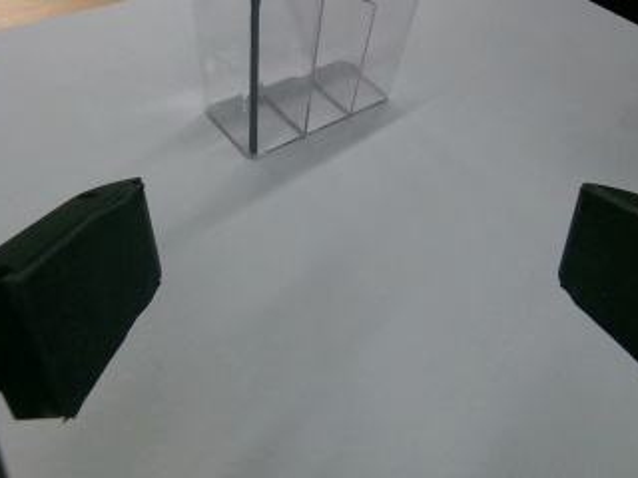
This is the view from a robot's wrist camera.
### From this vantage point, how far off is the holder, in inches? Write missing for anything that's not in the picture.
9.7 inches

